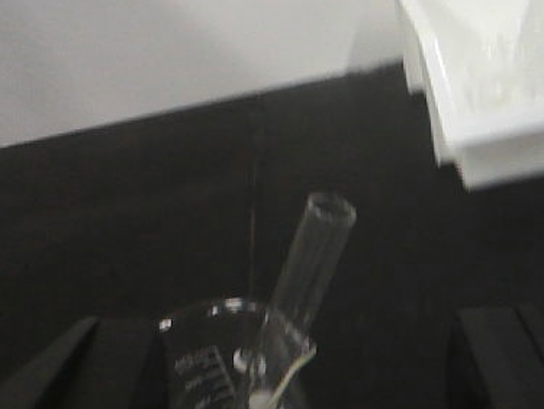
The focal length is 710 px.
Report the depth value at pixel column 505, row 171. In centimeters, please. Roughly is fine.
50 centimeters from the camera.
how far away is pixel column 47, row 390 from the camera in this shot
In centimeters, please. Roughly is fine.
It's roughly 9 centimeters from the lens.
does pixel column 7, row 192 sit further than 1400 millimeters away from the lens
No
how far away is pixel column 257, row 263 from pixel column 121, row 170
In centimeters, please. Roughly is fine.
About 23 centimeters apart.
